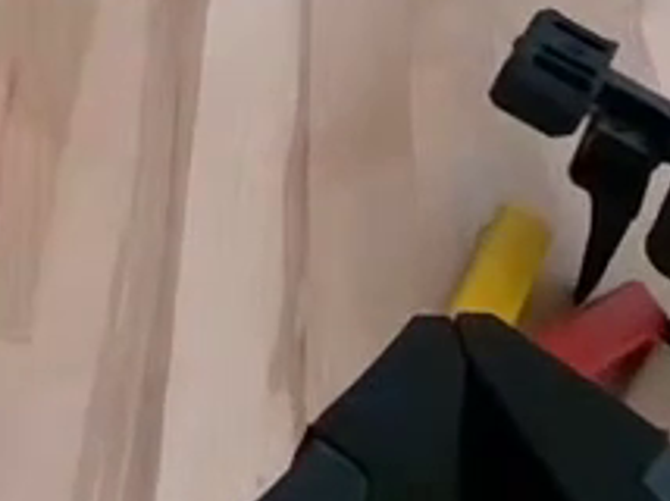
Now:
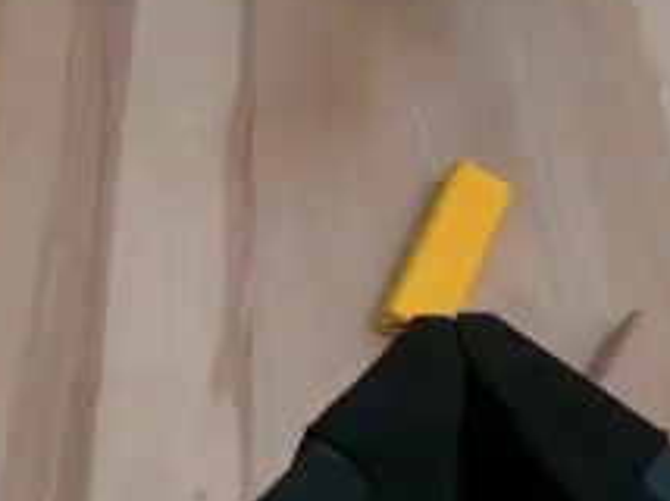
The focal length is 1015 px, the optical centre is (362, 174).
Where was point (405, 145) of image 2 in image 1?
[445, 180]
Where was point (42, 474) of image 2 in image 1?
[117, 451]
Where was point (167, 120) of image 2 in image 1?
[232, 145]
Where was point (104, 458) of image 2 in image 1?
[173, 441]
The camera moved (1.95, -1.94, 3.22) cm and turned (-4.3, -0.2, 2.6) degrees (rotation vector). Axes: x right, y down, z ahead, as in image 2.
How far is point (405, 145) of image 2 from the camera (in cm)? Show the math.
Same point in image 1: (445, 180)
Lens distortion: small
Corrected for the turn = (445, 180) rotated by (4.3, 0.2, -2.6) degrees = (447, 100)
Parallax in y = 100 − 145 = -45 px
Pixels from centre = 100 − 174 = -74 px
Depth = (focal length × move down − pixels from centre × move ahead) ÷ parallax = (1015 × (-1.94) − (-74) × 3.22) ÷ (-45) = (-1969.1 − (-238.28)) ÷ (-45) = -1730.82 ÷ (-45) = 38.5 cm
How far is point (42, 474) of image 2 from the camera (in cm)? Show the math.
Same point in image 1: (117, 451)
Lens distortion: small
Corrected for the turn = (117, 451) rotated by (4.3, 0.2, -2.6) degrees = (136, 381)
Parallax in x = 136 − 42 = 94 px
Pixels from centre = 136 − 362 = -226 px
Depth = (focal length × move right − pixels from centre × move ahead) ÷ parallax = (1015 × 1.95 − (-226) × 3.22) ÷ 94 = (1979.25 − (-727.72)) ÷ 94 = 2706.97 ÷ 94 = 28.8 cm
